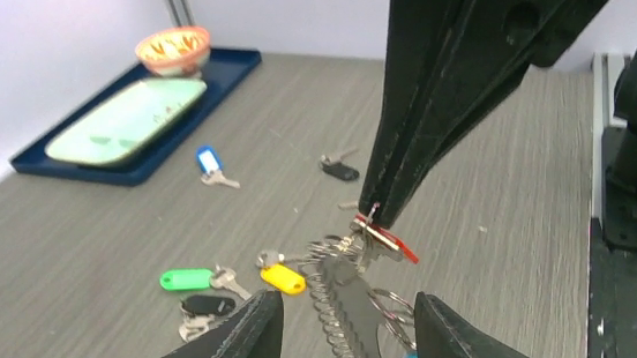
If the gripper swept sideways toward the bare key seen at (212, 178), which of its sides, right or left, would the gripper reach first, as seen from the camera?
Right

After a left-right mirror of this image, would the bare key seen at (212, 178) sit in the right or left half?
Right

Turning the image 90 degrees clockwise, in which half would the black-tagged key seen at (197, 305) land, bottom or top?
Top

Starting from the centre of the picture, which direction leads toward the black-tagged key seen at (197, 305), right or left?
Left

